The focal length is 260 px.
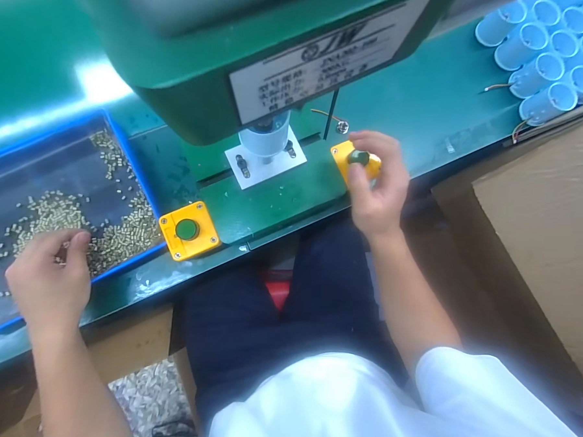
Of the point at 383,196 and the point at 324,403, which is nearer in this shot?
the point at 383,196

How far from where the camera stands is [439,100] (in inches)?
19.09

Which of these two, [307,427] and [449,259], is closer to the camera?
[307,427]

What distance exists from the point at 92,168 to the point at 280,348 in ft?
1.596

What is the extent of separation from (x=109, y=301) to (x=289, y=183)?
1.080 ft

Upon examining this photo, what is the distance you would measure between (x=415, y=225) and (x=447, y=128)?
0.427 metres

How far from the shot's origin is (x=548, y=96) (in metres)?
0.440

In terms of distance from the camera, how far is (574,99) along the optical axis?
0.439 m

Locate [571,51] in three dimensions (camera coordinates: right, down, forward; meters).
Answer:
(0.496, -0.296, 0.457)

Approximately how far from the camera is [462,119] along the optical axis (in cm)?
48.0

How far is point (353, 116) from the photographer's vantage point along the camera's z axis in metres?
0.458

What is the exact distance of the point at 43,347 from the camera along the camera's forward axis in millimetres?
308

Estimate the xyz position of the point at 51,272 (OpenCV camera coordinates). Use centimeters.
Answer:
(-28.9, 6.5, 31.1)

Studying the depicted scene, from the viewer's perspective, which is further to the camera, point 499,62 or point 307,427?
point 499,62

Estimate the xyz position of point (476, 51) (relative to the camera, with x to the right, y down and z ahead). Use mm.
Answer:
(365, -329, 509)

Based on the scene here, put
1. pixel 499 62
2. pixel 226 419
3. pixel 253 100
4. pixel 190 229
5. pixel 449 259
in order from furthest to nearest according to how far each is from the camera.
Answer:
1. pixel 449 259
2. pixel 499 62
3. pixel 226 419
4. pixel 190 229
5. pixel 253 100

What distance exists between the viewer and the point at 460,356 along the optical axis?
351 millimetres

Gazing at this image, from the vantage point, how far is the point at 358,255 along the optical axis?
0.534 meters

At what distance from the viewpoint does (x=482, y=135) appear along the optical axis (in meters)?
0.466

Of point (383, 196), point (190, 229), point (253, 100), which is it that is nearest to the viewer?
point (253, 100)

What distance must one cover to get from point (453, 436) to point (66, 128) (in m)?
0.647

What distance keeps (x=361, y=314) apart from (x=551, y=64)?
56.3 centimetres

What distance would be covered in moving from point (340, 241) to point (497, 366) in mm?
309
